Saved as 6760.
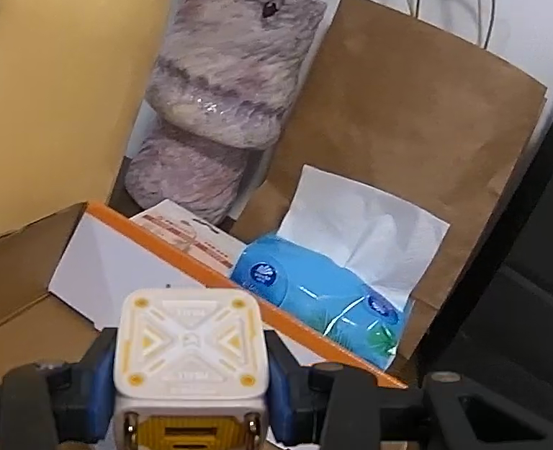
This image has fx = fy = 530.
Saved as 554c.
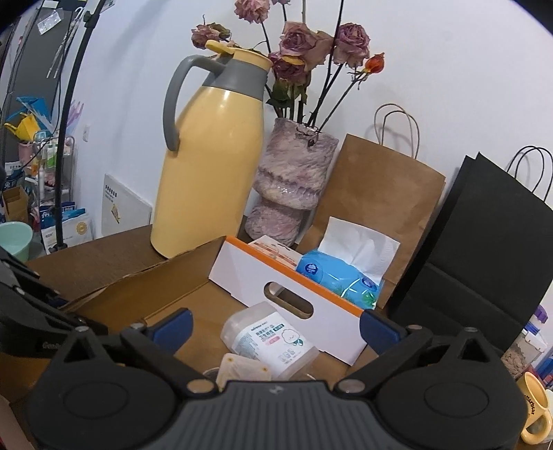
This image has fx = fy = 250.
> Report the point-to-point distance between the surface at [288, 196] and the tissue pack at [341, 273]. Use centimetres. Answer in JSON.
{"estimate_cm": 16.8}
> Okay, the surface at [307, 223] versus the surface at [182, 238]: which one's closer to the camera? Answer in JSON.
{"estimate": "surface at [182, 238]"}
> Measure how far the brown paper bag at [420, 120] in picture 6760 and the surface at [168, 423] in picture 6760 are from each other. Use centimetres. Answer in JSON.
{"estimate_cm": 39.4}
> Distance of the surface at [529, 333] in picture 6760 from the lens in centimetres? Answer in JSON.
{"estimate_cm": 40.0}
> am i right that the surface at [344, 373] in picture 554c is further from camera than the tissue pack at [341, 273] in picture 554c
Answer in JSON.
{"estimate": false}
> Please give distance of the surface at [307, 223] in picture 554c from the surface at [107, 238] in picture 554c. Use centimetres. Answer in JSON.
{"estimate_cm": 39.5}
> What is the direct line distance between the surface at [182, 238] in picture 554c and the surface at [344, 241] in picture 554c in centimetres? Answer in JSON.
{"estimate_cm": 26.0}
